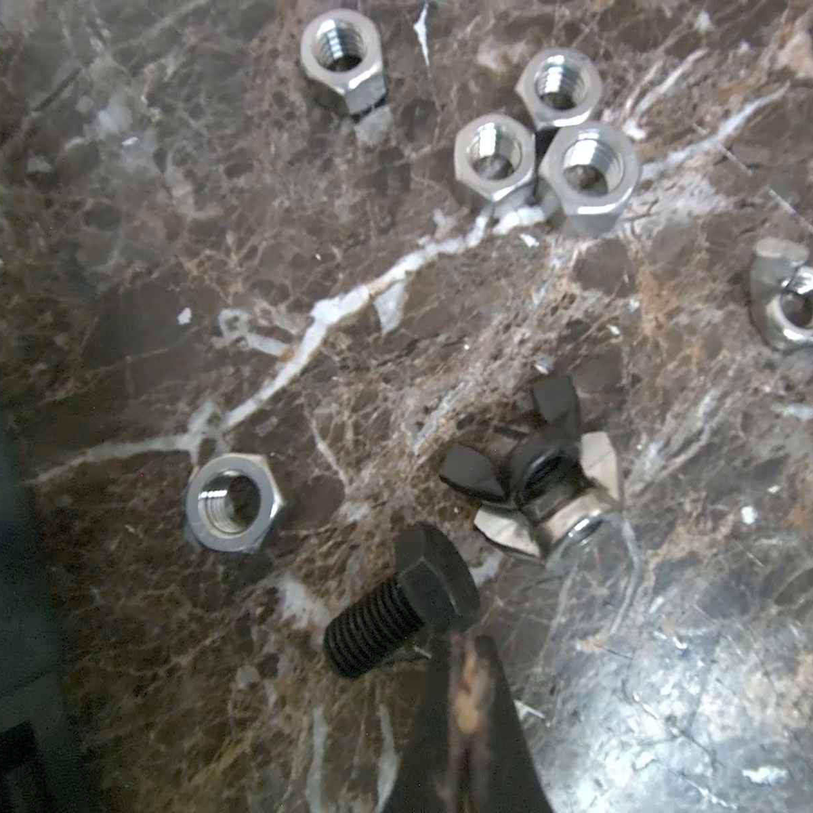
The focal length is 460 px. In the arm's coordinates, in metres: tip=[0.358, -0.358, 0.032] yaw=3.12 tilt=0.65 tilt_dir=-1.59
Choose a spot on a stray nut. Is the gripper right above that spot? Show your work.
Stray nut: pixel (493, 142)
Going straight down, the gripper lands at: (464, 634)
Error right in the image ≈ 0.008 m
Error up in the image ≈ 0.119 m
Image right, in the arm's axes = (cos(yaw), sin(yaw)) = (cos(3.12), sin(3.12)) = (-1.000, 0.022)
Image up, in the arm's axes = (-sin(yaw), cos(yaw)) = (-0.022, -1.000)
Move = error right × image right + error up × image up = 0.008 × (-1.000, 0.022) + 0.119 × (-0.022, -1.000) = (-0.011, -0.119) m
New position = tip + move = (0.358, -0.358) + (-0.011, -0.119) = (0.347, -0.477) m
Length of the move = √((-0.011)² + (-0.119)²) = 0.120 m
Lined up (within 0.02 m)? 0.120 ≥ 0.02, so no
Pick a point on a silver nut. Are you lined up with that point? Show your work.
Silver nut: pixel (340, 38)
Going straight down, the gripper lands at: (464, 634)
Error right in the image ≈ -0.033 m
Error up in the image ≈ 0.148 m
Image right, in the arm's axes = (cos(yaw), sin(yaw)) = (cos(3.12), sin(3.12)) = (-1.000, 0.022)
Image up, in the arm's axes = (-sin(yaw), cos(yaw)) = (-0.022, -1.000)
Move = error right × image right + error up × image up = -0.033 × (-1.000, 0.022) + 0.148 × (-0.022, -1.000) = (0.030, -0.149) m
New position = tip + move = (0.358, -0.358) + (0.030, -0.149) = (0.388, -0.507) m
Length of the move = √(0.030² + (-0.149)²) = 0.152 m
Lined up (within 0.02 m)? 0.152 ≥ 0.02, so no
